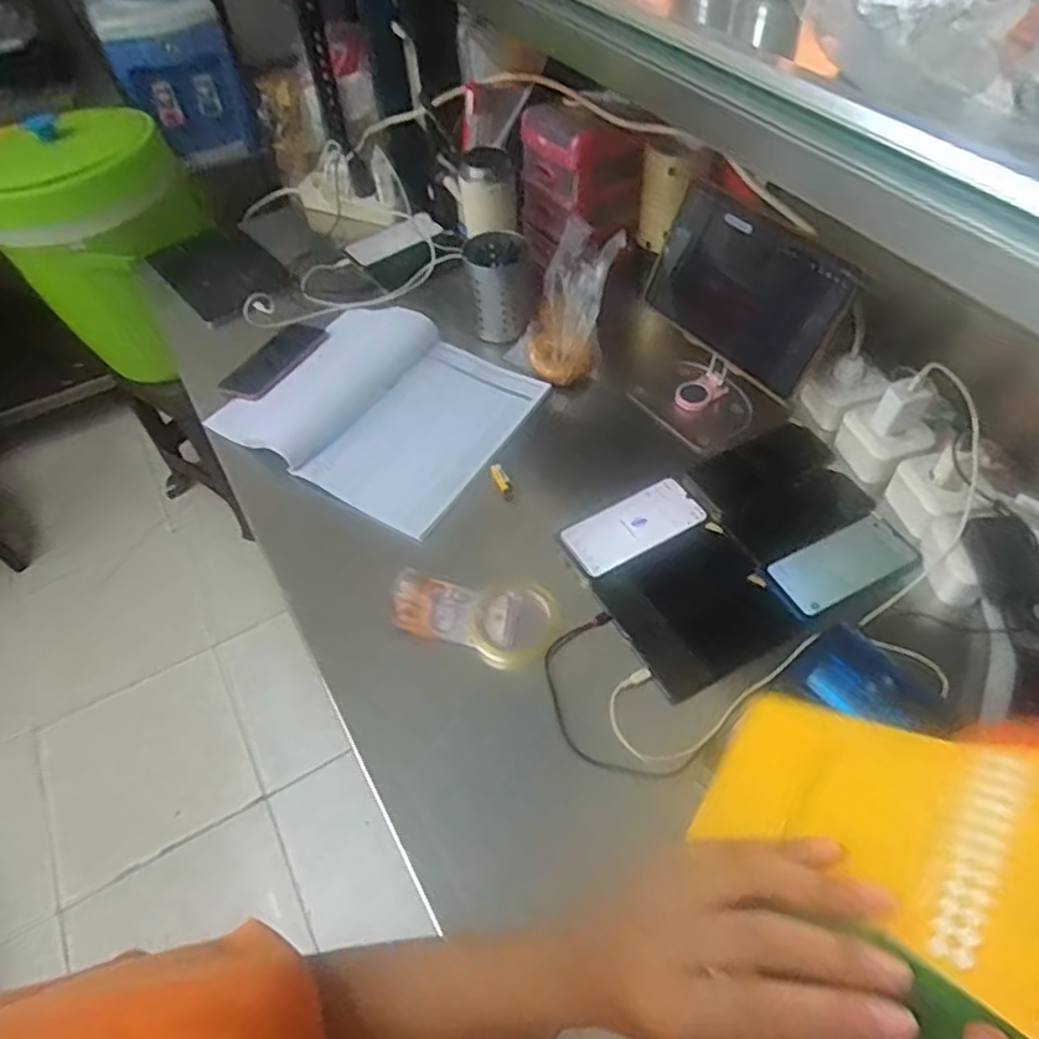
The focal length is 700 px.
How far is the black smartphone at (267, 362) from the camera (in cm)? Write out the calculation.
Opposite edges: (232, 397), (315, 325)
True size across the view ≈ 15.4 cm
Apparent size = √((315 − 232)² + (397 − 325)²) = 110 px
Distance from the camera = focal length × true size / apparent size = 700 × 15.4 / 110 = 98.0 cm
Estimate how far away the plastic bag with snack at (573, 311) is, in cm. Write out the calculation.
Opposite edges: (621, 230), (551, 384)
True size across the view ≈ 23.2 cm
Apparent size = √((621 − 551)² + (384 − 230)²) = 169 px
Distance from the camera = focal length × true size / apparent size = 700 × 23.2 / 169 = 96.1 cm
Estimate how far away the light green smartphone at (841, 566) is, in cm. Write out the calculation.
Opposite edges: (779, 594), (901, 534)
True size across the view ≈ 14.5 cm
Apparent size = √((901 − 779)² + (594 − 534)²) = 136 px
Distance from the camera = focal length × true size / apparent size = 700 × 14.5 / 136 = 74.6 cm
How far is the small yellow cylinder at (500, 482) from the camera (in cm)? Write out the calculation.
Opposite edges: (492, 463), (511, 499)
True size across the view ≈ 4.9 cm
Apparent size = √((511 − 492)² + (499 − 463)²) = 41 px
Distance from the camera = focal length × true size / apparent size = 700 × 4.9 / 41 = 83.7 cm
